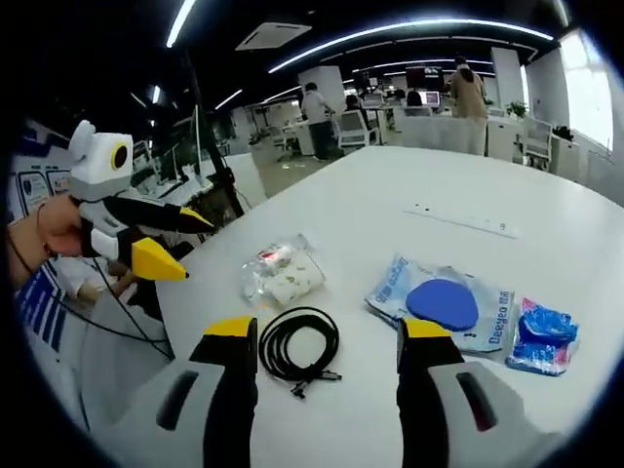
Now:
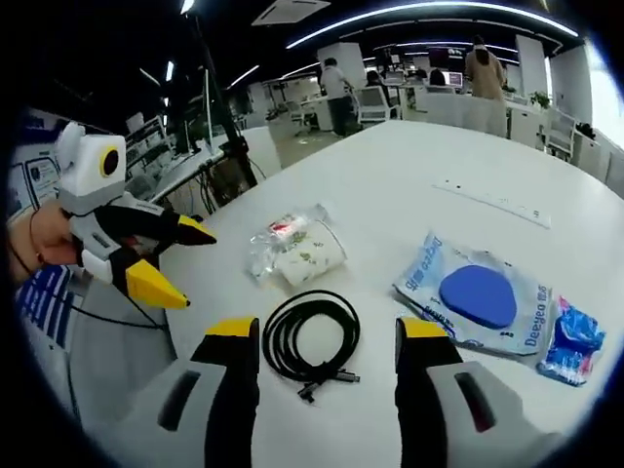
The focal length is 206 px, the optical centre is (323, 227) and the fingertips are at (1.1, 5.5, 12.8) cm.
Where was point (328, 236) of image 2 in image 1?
[309, 262]
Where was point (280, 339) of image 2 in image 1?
[273, 347]
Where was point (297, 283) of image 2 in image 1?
[285, 301]
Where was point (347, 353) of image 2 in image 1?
[329, 357]
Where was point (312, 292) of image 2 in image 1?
[298, 308]
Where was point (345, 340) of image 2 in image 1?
[327, 347]
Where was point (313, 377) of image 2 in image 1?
[301, 377]
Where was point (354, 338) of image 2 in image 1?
[335, 344]
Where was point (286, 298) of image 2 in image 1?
[276, 315]
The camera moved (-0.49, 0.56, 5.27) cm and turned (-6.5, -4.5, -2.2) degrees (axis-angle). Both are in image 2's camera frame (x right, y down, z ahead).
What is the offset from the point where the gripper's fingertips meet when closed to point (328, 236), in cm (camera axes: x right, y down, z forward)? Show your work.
In image 1: (309, 262)
Lens distortion: small
Without the rotation = (309, 262) rotated by (6.5, 4.5, 2.2) degrees = (324, 238)
Disparity in x = 324 − 328 = -4 px, too small to triangulate
Depth ≈ 26.1 cm
Right of the camera = (x − centre x) × depth / focal length = (328 − 323) × 26.1 / 206 = 0.6 cm
Down from the camera = (y − centre y) × depth / focal length = (236 − 227) × 26.1 / 206 = 1.1 cm
Offset = (right, down, depth) − fingertips = (0.6, 1.1, 26.1) − (1.1, 5.5, 12.8) = (-0.5, -4.4, 13.3) cm
Would the fingertips close on that exact spot? no
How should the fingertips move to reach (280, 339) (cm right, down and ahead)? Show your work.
In image 1: (273, 347)
Lens distortion: too large to triangulate
Depth ≈ 21.4 cm
Right of the camera ≈ -5.1 cm
Down from the camera ≈ 13.4 cm
Offset = (right, down, depth) − fingertips = (-5.1, 13.4, 21.4) − (1.1, 5.5, 12.8) = (-6.2, 7.9, 8.6) cm
Would the fingertips close on that exact spot? no
